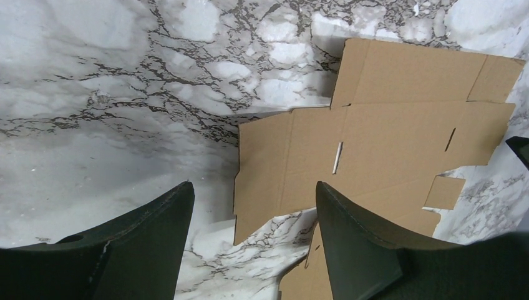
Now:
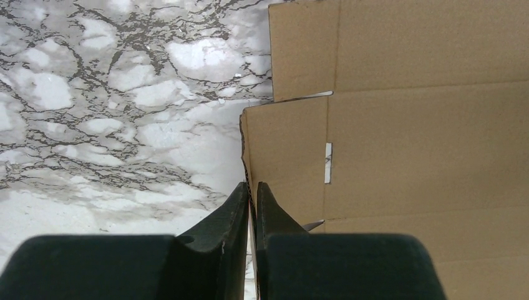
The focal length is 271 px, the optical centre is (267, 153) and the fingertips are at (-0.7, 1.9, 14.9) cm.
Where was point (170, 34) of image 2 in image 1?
[319, 6]
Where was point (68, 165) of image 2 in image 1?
[174, 108]
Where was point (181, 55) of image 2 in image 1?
[319, 26]
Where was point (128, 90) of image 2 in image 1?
[269, 42]
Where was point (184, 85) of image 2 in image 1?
[311, 51]
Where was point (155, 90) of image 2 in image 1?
[290, 48]
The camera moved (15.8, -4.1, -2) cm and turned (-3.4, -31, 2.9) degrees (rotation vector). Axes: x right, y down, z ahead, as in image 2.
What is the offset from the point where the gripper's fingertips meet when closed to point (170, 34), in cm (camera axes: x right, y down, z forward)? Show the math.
In image 1: (319, 6)
Lens distortion: small
Corrected for the turn = (319, 6) rotated by (3.4, 31, -2.9) degrees = (505, -75)
Shift in x = 505 - 170 = 335 px
Pixels from centre = 505 - 267 = 238 px
Depth = (focal length * move right - pixels from centre * move ahead) / shift = (271 * 15.8 - 238 * (-2)) / 335 = (4281.8 - (-476)) / 335 = 4757.8 / 335 = 14.2 cm
Right of the camera = (x - centre x) * depth / focal length = (170 - 267) * 14.2 / 271 = -5.1 cm
Down from the camera = (y - centre y) * depth / focal length = (34 - 153) * 14.2 / 271 = -6.2 cm
From the fingertips = (right, down, depth) - fingertips = (-5.1, -6.2, 14.2) - (-0.7, 1.9, 14.9) = (-4.4, -8.1, -0.7) cm
Between the fingers? no
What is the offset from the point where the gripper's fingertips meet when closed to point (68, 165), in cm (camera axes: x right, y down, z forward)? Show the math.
In image 1: (174, 108)
Lens distortion: small
Corrected for the turn = (174, 108) rotated by (3.4, 31, -2.9) degrees = (322, 94)
Shift in x = 322 - 68 = 254 px
Pixels from centre = 322 - 267 = 55 px
Depth = (focal length * move right - pixels from centre * move ahead) / shift = (271 * 15.8 - 55 * (-2)) / 254 = (4281.8 - (-110)) / 254 = 4391.8 / 254 = 17.3 cm
Right of the camera = (x - centre x) * depth / focal length = (68 - 267) * 17.3 / 271 = -12.7 cm
Down from the camera = (y - centre y) * depth / focal length = (165 - 153) * 17.3 / 271 = 0.8 cm
From the fingertips = (right, down, depth) - fingertips = (-12.7, 0.8, 17.3) - (-0.7, 1.9, 14.9) = (-12.0, -1.1, 2.4) cm
Between the fingers? no
